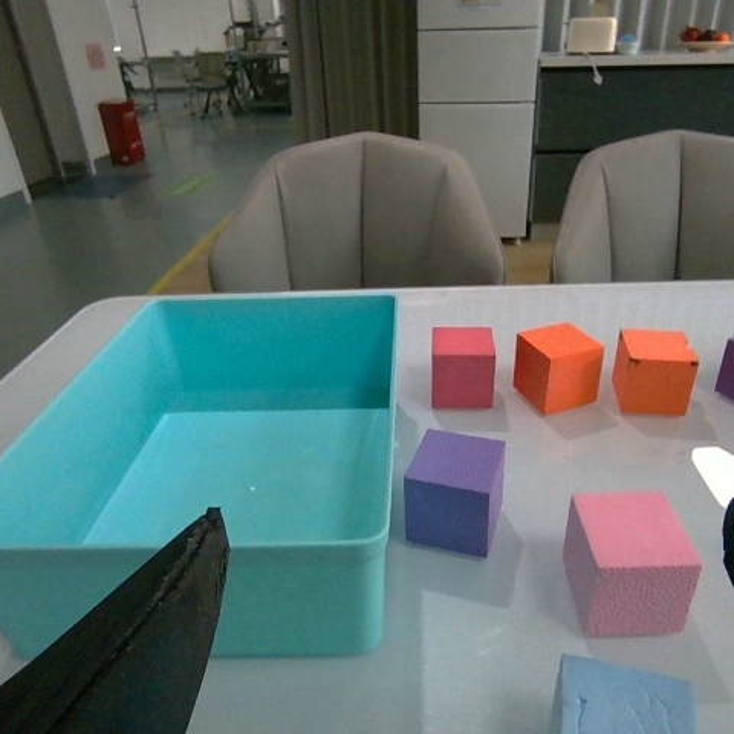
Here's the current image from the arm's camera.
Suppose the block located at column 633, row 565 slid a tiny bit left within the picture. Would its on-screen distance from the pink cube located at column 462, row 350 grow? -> no
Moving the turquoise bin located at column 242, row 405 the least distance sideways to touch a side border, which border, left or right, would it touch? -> left
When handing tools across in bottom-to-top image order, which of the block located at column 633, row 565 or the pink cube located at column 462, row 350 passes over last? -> the pink cube
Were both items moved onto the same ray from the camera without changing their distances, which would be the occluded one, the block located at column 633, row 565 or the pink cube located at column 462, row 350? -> the pink cube
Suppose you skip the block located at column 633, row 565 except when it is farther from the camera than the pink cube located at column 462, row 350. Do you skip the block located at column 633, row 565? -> yes
